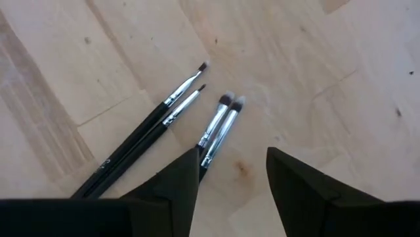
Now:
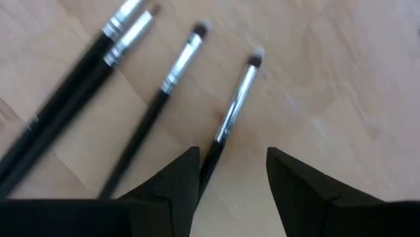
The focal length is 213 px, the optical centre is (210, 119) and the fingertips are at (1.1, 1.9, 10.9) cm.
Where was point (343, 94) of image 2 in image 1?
[340, 157]
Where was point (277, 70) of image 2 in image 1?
[286, 134]
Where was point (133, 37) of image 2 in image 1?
[184, 105]
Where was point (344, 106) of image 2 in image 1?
[340, 165]
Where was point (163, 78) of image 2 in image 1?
[201, 136]
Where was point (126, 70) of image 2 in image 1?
[175, 129]
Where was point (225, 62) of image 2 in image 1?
[247, 126]
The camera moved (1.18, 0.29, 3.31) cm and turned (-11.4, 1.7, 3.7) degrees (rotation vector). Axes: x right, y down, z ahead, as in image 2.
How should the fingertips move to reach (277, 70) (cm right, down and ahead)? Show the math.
In image 1: (286, 134)
Lens distortion: small
Without the rotation = (286, 134) rotated by (11.4, -1.7, -3.7) degrees = (279, 87)
Shift in y = 87 - 70 = 17 px
Pixels from centre = 87 - 119 = -32 px
Depth = (focal length × move down - pixels from centre × move ahead) / shift = (213 × 0.29 - (-32) × 3.31) / 17 = (61.77 - (-105.92)) / 17 = 167.69 / 17 = 9.9 cm
Right of the camera = (x - centre x) × depth / focal length = (277 - 210) × 9.9 / 213 = 3.1 cm
Down from the camera = (y - centre y) × depth / focal length = (70 - 119) × 9.9 / 213 = -2.3 cm
Offset = (right, down, depth) - fingertips = (3.1, -2.3, 9.9) - (1.1, 1.9, 10.9) = (2.0, -4.2, -1.0) cm
Between the fingers? no
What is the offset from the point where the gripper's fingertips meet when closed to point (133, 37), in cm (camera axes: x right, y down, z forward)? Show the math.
In image 1: (184, 105)
Lens distortion: small
Without the rotation = (184, 105) rotated by (11.4, -1.7, -3.7) degrees = (174, 63)
Shift in x = 174 - 133 = 41 px
Pixels from centre = 174 - 210 = -36 px
Depth = (focal length × move right - pixels from centre × move ahead) / shift = (213 × 1.18 - (-36) × 3.31) / 41 = (251.34 - (-119.16)) / 41 = 370.5 / 41 = 9.0 cm
Right of the camera = (x - centre x) × depth / focal length = (133 - 210) × 9.0 / 213 = -3.3 cm
Down from the camera = (y - centre y) × depth / focal length = (37 - 119) × 9.0 / 213 = -3.5 cm
Offset = (right, down, depth) - fingertips = (-3.3, -3.5, 9.0) - (1.1, 1.9, 10.9) = (-4.4, -5.4, -1.9) cm
Between the fingers? no
